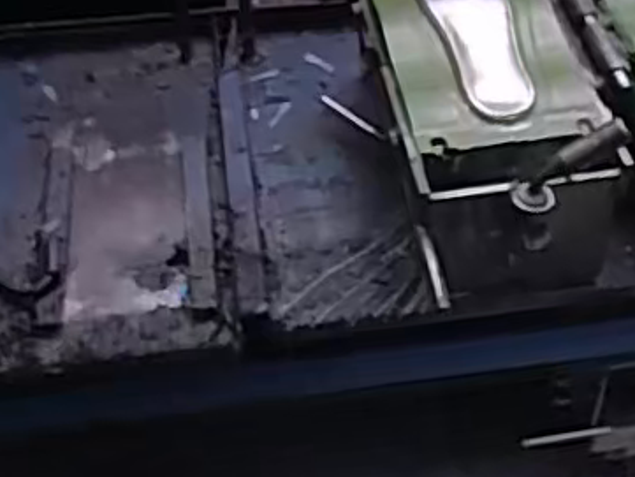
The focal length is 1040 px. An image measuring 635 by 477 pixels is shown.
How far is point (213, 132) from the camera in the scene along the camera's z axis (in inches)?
46.24

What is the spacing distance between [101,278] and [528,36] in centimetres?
48.8

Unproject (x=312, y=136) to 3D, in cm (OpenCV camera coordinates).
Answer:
(-0.6, -11.6, 117.0)

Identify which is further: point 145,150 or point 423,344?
point 145,150

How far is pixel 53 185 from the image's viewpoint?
110.4 centimetres

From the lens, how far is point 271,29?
131.1cm

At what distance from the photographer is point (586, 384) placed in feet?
4.316

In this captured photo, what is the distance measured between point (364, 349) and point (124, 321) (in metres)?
0.235

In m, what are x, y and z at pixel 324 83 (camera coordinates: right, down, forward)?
(0.008, -0.184, 1.225)

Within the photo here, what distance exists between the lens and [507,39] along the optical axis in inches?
40.59

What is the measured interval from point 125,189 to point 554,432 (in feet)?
2.324

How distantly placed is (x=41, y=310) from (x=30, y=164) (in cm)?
20.4

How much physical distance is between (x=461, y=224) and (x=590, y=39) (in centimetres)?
25.6

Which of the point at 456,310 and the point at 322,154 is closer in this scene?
the point at 456,310

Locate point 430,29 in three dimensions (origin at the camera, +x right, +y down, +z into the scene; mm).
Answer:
(113, -211, 1029)

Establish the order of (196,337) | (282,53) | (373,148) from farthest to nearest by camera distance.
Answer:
(282,53) → (373,148) → (196,337)

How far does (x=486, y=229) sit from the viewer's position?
0.932 metres

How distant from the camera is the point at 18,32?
4.186 ft

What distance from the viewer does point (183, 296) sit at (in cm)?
102.3

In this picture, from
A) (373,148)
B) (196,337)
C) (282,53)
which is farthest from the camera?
(282,53)

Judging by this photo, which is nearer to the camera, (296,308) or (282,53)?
(296,308)

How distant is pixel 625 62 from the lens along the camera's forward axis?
98.1cm

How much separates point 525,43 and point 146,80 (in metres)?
0.487
